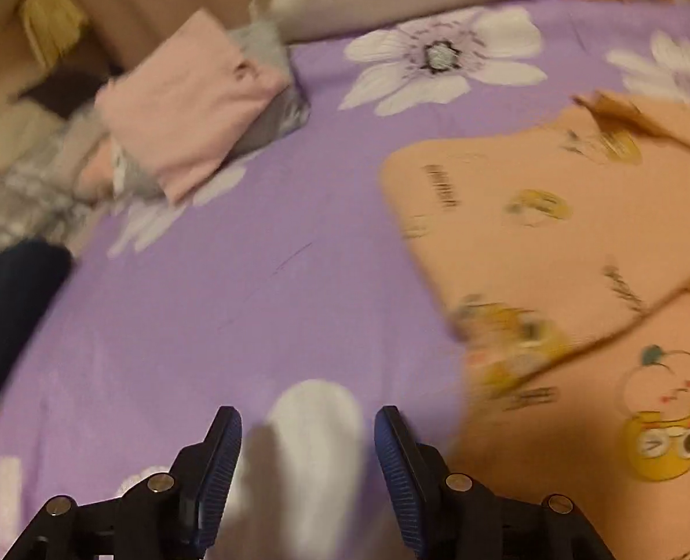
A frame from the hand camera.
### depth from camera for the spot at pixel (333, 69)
0.391 m

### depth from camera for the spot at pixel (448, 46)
0.330 m

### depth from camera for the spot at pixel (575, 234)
0.136 m

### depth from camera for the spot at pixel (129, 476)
0.156 m

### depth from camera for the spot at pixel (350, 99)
0.381 m

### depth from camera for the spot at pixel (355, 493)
0.113 m

